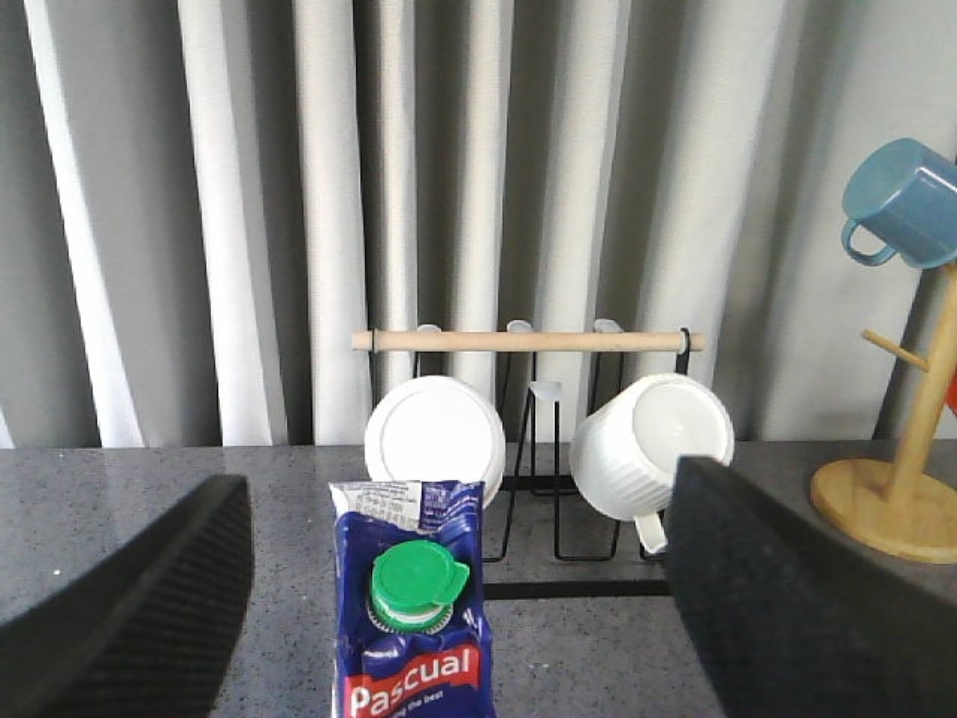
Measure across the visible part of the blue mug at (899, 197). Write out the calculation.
Real size: about 7.9 cm
Edges: (899, 139), (899, 252)
Size in pixels = 252 - 139 = 113 px
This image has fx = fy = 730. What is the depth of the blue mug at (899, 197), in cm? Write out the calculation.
Depth = focal length * real size / size in pixels = 730 * 7.9 / 113 = 51.0 cm
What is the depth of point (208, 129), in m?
0.556
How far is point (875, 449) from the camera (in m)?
0.716
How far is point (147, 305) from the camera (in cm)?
62.0
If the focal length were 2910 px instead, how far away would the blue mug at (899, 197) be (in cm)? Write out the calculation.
Depth = focal length * real size / size in pixels = 2910 * 7.9 / 113 = 203.4 cm
